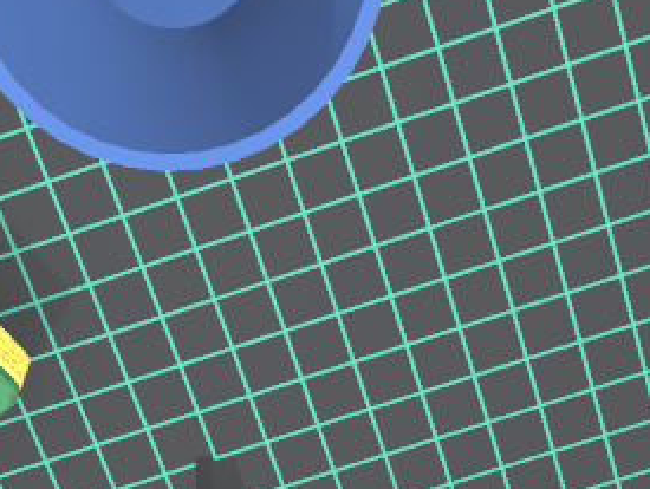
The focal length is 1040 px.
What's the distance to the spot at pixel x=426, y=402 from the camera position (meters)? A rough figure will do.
Roughly 0.31 m from the viewpoint.

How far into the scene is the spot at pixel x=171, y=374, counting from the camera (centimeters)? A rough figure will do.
It's roughly 30 cm from the lens.

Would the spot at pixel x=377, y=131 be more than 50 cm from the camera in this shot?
no

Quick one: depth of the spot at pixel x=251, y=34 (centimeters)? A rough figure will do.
The spot at pixel x=251, y=34 sits about 23 cm away.

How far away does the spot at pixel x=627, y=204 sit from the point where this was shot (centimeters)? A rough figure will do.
Approximately 30 cm.

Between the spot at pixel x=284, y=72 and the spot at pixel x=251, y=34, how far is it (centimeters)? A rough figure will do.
The distance is about 4 cm.

